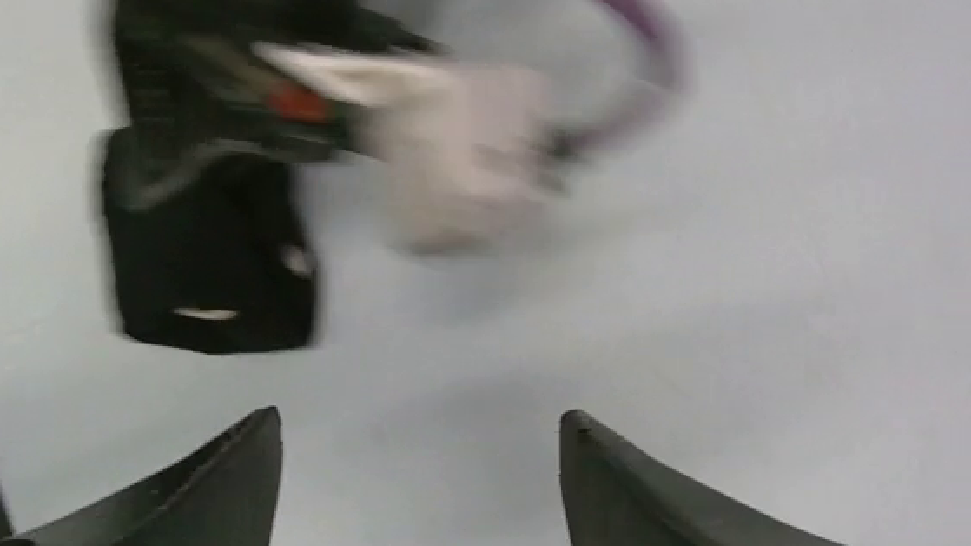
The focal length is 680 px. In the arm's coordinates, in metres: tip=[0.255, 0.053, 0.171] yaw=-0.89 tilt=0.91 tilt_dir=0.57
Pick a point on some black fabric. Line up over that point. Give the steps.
Black fabric: pixel (224, 244)
Going straight down, the gripper lands at: (372, 392)
Error right in the picture ≈ -0.062 m
Error up in the picture ≈ 0.062 m
Picture right, in the arm's axes = (cos(yaw), sin(yaw)) = (cos(-0.89), sin(-0.89)) = (0.629, -0.777)
Picture up, in the arm's axes = (-sin(yaw), cos(yaw)) = (0.777, 0.629)
Move = error right · picture right + error up · picture up = -0.062 · (0.629, -0.777) + 0.062 · (0.777, 0.629) = (0.009, 0.087) m
Target = tip + move = (0.255, 0.053) + (0.009, 0.087) = (0.264, 0.140) m
Length of the move = √(0.009² + 0.087²) = 0.087 m
Lined up to begin with (within 0.02 m)? 0.087 ≥ 0.02, so no
